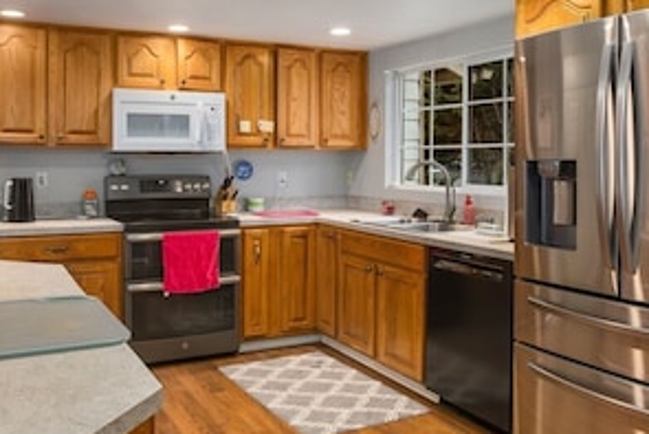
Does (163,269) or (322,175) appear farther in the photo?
(322,175)

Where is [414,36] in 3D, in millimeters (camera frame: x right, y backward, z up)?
(603, -4378, 1243)

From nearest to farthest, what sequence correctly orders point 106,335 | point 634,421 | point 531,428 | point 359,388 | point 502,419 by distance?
point 106,335, point 634,421, point 531,428, point 502,419, point 359,388

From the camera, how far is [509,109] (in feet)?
13.1

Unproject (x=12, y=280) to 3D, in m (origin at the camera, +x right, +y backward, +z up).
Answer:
(-1.06, -2.13, -0.21)

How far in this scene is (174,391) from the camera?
3591mm

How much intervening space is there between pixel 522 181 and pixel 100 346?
161cm

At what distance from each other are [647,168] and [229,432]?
6.92 ft

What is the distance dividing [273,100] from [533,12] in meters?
2.04

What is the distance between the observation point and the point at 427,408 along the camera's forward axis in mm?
3449

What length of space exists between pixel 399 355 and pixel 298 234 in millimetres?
1150

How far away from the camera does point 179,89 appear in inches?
168

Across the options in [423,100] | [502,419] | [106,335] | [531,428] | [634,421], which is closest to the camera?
[106,335]

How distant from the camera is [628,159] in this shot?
200cm

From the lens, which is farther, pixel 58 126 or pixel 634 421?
pixel 58 126

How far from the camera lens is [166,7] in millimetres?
3467

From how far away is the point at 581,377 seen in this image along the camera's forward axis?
2.22m

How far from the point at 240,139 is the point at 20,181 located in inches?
58.3

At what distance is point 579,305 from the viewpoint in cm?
220

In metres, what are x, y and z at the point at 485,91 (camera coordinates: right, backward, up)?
(1.02, -4.18, 0.82)

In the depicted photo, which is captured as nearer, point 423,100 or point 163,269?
point 163,269

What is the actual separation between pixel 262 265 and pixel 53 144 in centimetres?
156

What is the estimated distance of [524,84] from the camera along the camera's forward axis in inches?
93.3
